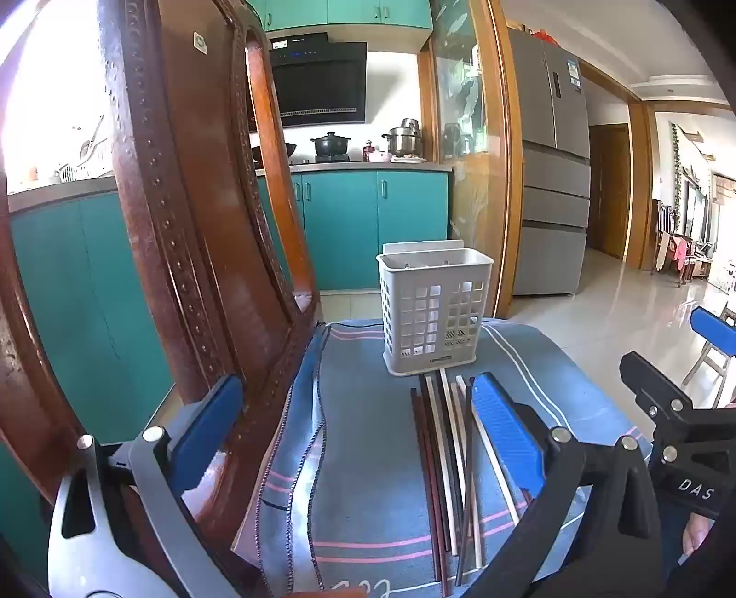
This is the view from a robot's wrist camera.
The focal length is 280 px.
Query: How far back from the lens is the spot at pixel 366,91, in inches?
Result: roughly 67.2 in
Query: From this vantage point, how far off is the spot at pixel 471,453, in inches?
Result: roughly 9.4 in
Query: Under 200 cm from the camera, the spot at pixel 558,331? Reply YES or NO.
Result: YES
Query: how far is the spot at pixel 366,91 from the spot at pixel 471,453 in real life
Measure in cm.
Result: roughly 224.9 cm
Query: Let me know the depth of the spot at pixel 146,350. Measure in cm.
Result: roughly 71.9 cm
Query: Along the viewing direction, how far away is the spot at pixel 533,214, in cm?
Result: roughly 141.8 cm
